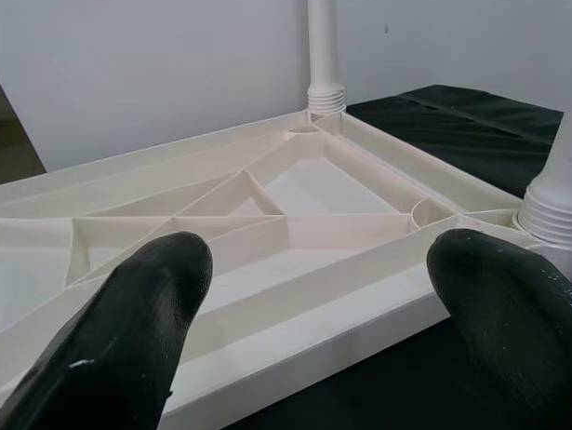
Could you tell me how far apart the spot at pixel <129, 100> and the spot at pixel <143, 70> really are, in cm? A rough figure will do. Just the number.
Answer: 4
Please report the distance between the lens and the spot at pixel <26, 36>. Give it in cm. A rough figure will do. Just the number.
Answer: 36
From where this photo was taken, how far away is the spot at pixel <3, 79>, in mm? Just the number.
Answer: 360
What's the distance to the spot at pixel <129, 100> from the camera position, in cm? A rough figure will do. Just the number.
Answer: 42
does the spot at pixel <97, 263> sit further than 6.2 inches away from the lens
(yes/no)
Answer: Yes.
